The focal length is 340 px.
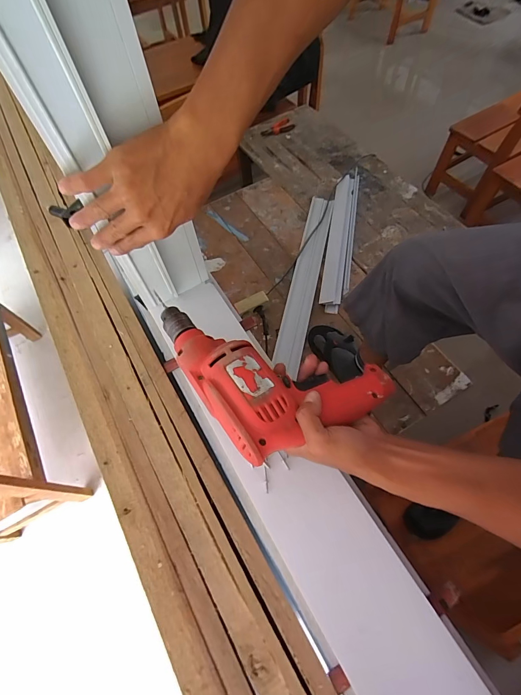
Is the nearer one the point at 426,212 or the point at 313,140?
the point at 426,212

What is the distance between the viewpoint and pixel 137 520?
0.418m

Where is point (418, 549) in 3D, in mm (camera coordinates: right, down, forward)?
(446, 570, 947)

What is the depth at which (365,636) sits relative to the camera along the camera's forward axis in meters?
0.334

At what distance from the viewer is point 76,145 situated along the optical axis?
281mm

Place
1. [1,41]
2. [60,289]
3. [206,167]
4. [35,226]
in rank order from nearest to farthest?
[1,41] → [206,167] → [60,289] → [35,226]

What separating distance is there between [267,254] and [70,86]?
988 millimetres

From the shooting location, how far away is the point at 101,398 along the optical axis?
477 mm

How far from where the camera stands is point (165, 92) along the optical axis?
5.546 ft

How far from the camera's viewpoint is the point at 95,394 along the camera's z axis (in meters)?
0.491

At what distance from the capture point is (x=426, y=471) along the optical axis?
31.4 centimetres

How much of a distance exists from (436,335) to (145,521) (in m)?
0.603

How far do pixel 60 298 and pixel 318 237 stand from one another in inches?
36.32

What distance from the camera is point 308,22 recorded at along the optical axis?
0.244 meters

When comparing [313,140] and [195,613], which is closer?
[195,613]

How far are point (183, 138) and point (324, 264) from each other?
94.3cm

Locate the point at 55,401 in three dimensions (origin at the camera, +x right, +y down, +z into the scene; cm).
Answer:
(-102.5, 26.8, 168.3)

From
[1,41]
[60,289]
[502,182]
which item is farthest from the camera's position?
[502,182]

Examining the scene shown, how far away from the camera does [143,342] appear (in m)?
0.507

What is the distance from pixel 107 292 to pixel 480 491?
0.555 m

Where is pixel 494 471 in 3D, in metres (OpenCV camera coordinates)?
(0.214, 0.112, 0.306)

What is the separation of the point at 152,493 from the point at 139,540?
2.14 inches

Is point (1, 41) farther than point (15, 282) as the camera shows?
No
